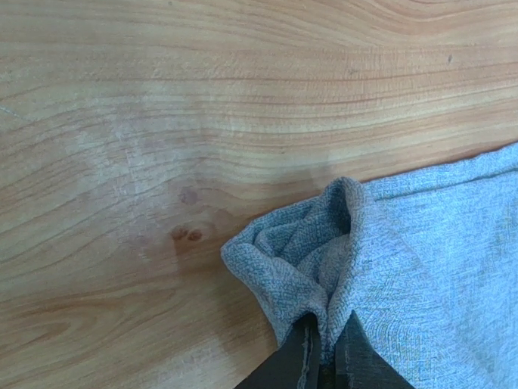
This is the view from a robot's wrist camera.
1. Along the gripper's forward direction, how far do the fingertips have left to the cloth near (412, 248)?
0.049 metres.
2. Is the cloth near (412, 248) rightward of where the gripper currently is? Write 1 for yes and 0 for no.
1
